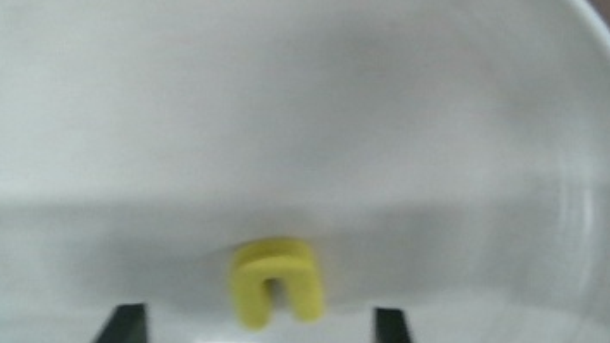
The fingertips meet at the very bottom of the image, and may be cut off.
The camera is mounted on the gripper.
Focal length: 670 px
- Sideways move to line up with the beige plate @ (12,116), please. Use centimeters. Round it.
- 6 centimeters left or so.
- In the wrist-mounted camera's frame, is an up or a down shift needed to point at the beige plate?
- Nudge it up.
